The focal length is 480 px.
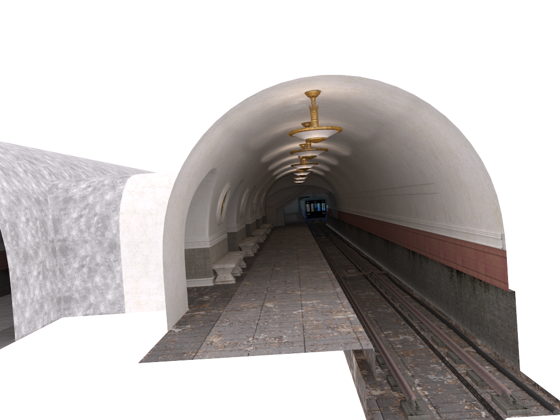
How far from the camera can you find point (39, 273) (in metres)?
8.98

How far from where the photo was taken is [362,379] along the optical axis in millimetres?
6654

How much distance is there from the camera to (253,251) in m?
19.7

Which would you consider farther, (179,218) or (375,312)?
(375,312)

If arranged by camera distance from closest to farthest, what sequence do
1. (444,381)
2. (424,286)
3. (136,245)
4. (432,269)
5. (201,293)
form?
1. (444,381)
2. (136,245)
3. (201,293)
4. (432,269)
5. (424,286)

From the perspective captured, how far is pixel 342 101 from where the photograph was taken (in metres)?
9.92

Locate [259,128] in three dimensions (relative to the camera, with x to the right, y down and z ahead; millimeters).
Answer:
(-472, -1881, 11161)

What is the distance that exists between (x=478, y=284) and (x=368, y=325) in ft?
8.08

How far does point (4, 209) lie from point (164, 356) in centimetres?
412

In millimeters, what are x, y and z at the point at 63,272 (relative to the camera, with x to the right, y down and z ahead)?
(-4333, 1244, 9716)

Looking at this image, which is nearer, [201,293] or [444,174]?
[444,174]

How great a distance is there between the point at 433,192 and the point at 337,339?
559 centimetres

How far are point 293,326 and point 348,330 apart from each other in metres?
0.94

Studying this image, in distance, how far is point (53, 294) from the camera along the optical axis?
9438 millimetres

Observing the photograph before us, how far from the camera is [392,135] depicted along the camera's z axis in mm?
11201

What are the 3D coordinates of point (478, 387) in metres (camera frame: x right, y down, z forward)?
(3.03, 2.70, 7.39)

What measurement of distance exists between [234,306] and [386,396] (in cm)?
353

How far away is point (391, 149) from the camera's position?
1240 centimetres

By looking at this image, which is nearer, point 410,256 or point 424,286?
point 424,286

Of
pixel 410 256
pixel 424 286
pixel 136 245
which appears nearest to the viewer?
pixel 136 245

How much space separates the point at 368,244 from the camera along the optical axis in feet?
76.4

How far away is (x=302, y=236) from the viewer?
26355 millimetres

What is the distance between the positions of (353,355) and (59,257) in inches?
240
